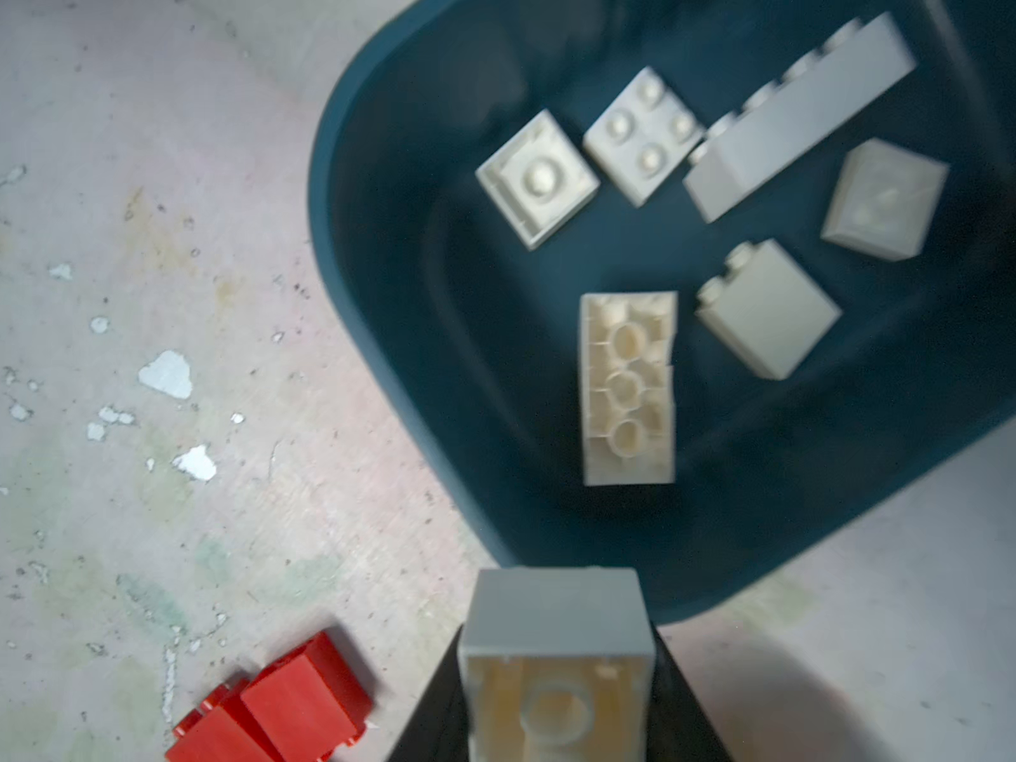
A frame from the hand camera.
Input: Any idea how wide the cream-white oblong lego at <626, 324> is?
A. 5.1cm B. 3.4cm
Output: B
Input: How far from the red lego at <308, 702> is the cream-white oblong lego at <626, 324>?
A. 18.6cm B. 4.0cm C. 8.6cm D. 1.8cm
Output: A
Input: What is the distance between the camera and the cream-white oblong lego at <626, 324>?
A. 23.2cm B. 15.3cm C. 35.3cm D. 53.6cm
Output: B
